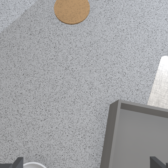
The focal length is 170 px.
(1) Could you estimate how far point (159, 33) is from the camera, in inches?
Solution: Depth: 15.9 inches.
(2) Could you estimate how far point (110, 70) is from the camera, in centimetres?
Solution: That's 38.0 centimetres.
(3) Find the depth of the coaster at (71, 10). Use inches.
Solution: That's 16.0 inches.
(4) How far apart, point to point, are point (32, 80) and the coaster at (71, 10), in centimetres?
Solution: About 19.1 centimetres.
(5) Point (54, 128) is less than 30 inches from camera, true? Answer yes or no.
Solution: yes
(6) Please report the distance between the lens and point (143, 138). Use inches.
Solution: Its depth is about 13.6 inches.
